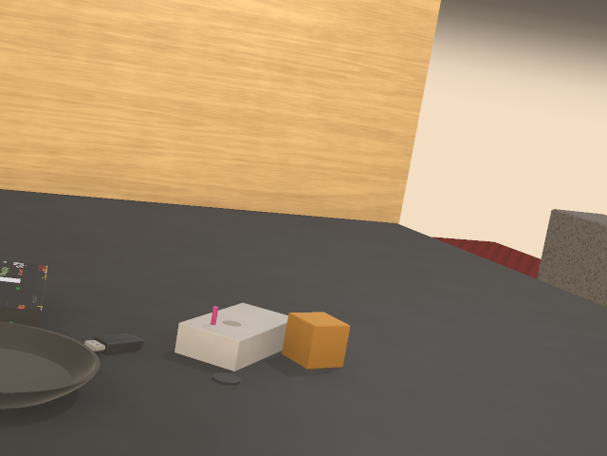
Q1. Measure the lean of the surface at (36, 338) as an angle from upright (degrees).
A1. ~44°

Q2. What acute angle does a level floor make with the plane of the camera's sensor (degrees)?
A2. ~81°

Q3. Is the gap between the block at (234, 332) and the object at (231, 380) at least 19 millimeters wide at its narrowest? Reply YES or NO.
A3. NO

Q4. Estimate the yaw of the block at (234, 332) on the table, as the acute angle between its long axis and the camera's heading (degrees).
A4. ~23°

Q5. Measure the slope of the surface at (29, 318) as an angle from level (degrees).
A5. ~90°

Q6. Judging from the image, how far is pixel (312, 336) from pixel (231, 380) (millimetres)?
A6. ~86 millimeters

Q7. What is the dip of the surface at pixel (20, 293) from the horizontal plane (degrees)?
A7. ~0°

